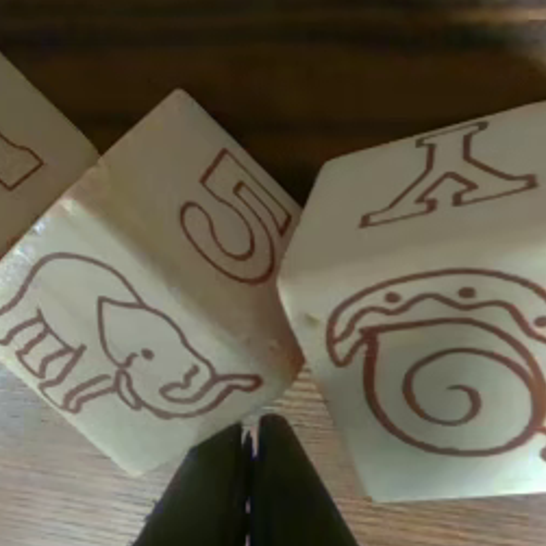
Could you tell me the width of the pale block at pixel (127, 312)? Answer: 38 mm
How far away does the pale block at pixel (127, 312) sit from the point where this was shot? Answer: 76 mm
